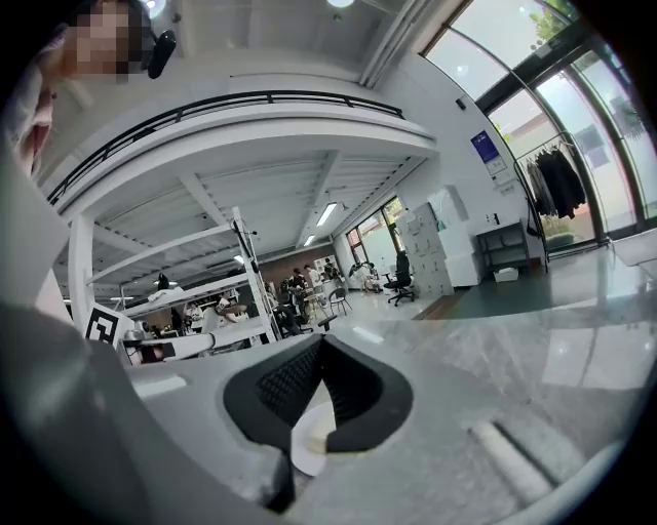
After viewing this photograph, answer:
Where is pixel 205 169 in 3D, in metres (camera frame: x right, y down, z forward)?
(-1.506, -1.139, 1.483)

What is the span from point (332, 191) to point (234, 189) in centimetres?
199.6

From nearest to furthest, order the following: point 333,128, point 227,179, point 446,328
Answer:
point 446,328 → point 333,128 → point 227,179

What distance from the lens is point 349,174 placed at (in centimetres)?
281.1

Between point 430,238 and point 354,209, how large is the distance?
2.709 m

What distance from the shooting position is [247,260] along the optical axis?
110.5 centimetres

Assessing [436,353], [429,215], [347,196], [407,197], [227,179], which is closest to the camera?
[436,353]

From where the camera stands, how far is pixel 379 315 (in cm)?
309.5

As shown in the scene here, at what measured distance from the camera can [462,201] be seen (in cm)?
208.2

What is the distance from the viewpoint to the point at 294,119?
1.318 meters

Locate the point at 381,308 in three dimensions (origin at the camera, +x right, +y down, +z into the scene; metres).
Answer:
(1.300, 1.127, 3.452)

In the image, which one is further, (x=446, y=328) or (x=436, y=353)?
(x=446, y=328)

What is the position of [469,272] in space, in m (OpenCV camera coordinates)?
(2.273, 0.187, 1.935)

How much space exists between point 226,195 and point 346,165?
2096mm

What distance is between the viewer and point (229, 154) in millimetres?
1226

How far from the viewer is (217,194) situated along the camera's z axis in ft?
6.599

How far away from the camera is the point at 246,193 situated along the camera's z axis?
2315 mm

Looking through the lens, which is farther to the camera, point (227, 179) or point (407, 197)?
point (407, 197)

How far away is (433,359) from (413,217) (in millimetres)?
3075

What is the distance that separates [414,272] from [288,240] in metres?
3.429

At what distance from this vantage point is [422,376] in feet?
0.787

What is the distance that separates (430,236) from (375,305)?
2.159 meters
